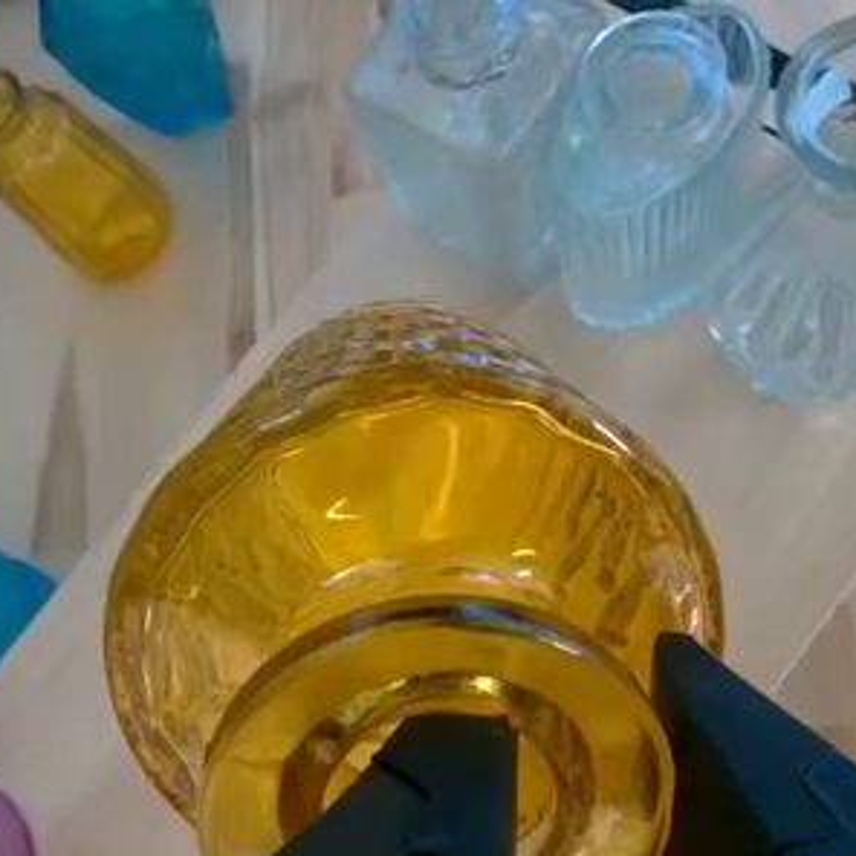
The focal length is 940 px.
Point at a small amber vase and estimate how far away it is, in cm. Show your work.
Position in the image: (76, 186)
Edge pixels: (19, 216), (100, 129)
Size in the image = √((100 − 19)² + (216 − 129)²) = 119 px
Actual size ≈ 5.7 cm
Depth = focal length × actual size ÷ size in the image = 940 × 5.7 ÷ 119 = 45.0 cm
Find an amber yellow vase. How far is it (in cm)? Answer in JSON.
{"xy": [417, 548], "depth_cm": 9.9}
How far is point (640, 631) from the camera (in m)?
0.11
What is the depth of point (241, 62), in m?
0.52
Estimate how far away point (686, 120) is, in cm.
22.1
